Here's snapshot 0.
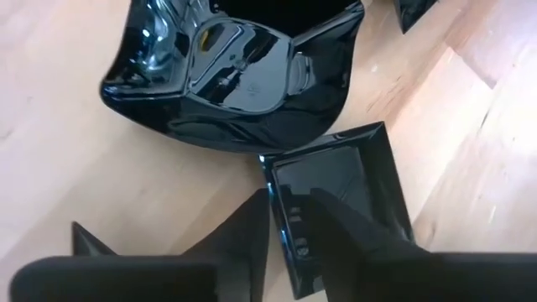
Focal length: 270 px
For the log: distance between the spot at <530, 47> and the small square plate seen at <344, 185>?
From the spot at <530, 47> to the small square plate seen at <344, 185> it is 172 mm.
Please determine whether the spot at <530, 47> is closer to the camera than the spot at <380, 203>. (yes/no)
no
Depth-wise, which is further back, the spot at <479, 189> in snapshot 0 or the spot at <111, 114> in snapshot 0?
Between the spot at <479, 189> in snapshot 0 and the spot at <111, 114> in snapshot 0, the more distant from the lens is the spot at <479, 189> in snapshot 0.
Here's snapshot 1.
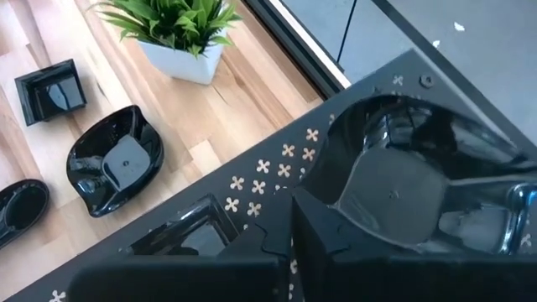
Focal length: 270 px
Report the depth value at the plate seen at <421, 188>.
The estimated depth of the plate seen at <421, 188> from the camera is 137 mm.
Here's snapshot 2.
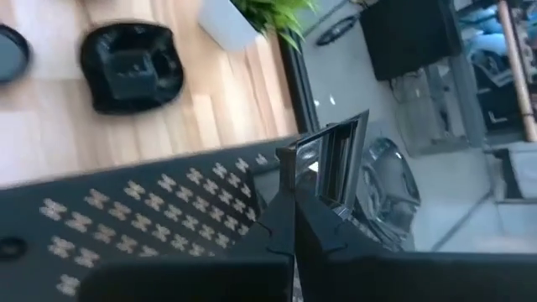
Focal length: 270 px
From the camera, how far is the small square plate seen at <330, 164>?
Along the camera's viewing axis, the small square plate seen at <330, 164> is 137 mm out.
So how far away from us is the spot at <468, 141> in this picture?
From the viewpoint of this photo, the spot at <468, 141> is 2245 mm away.
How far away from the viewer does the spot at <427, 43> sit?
The spot at <427, 43> is at a depth of 1950 mm.
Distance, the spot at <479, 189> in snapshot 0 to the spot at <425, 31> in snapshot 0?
Between the spot at <479, 189> in snapshot 0 and the spot at <425, 31> in snapshot 0, the distance is 97 mm.
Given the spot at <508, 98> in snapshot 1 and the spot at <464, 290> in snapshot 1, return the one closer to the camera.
The spot at <508, 98> in snapshot 1 and the spot at <464, 290> in snapshot 1 differ in depth, and the closer of them is the spot at <464, 290> in snapshot 1.
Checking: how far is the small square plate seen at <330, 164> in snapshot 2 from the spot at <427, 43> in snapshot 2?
The 3D distance between the small square plate seen at <330, 164> in snapshot 2 and the spot at <427, 43> in snapshot 2 comes to 2281 mm.
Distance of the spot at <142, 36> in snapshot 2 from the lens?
The scene depth at the spot at <142, 36> in snapshot 2 is 254 mm.
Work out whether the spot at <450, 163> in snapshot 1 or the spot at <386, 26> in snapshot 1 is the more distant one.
When the spot at <450, 163> in snapshot 1 and the spot at <386, 26> in snapshot 1 are compared by camera distance, the farther is the spot at <386, 26> in snapshot 1.
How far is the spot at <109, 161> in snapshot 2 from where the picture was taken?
The scene depth at the spot at <109, 161> in snapshot 2 is 246 mm.
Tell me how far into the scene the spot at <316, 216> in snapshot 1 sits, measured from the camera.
The photo places the spot at <316, 216> in snapshot 1 at a depth of 78 mm.
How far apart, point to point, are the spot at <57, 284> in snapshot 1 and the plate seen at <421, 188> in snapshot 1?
The straight-line distance between the spot at <57, 284> in snapshot 1 and the plate seen at <421, 188> in snapshot 1 is 178 mm.
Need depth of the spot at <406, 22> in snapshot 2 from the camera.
The photo places the spot at <406, 22> in snapshot 2 at a depth of 1997 mm.
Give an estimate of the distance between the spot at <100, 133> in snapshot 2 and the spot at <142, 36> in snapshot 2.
The spot at <142, 36> in snapshot 2 lies at a distance from the spot at <100, 133> in snapshot 2 of about 99 mm.
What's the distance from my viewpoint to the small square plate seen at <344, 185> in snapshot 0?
The distance between the lens and the small square plate seen at <344, 185> in snapshot 0 is 116 mm.
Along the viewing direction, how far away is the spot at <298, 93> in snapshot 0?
The photo places the spot at <298, 93> in snapshot 0 at a depth of 109 mm.
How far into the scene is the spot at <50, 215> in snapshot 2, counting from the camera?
From where the picture was taken, the spot at <50, 215> in snapshot 2 is about 110 mm away.
